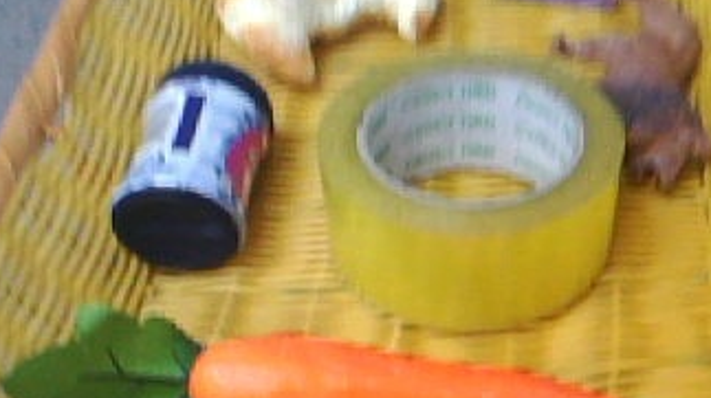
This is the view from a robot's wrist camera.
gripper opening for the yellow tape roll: 0.10 meters
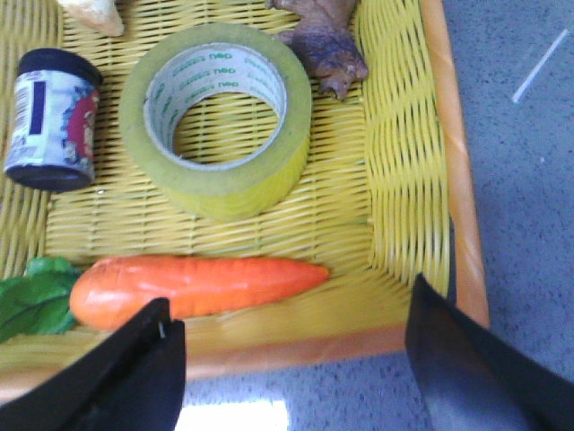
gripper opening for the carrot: 0.03 meters
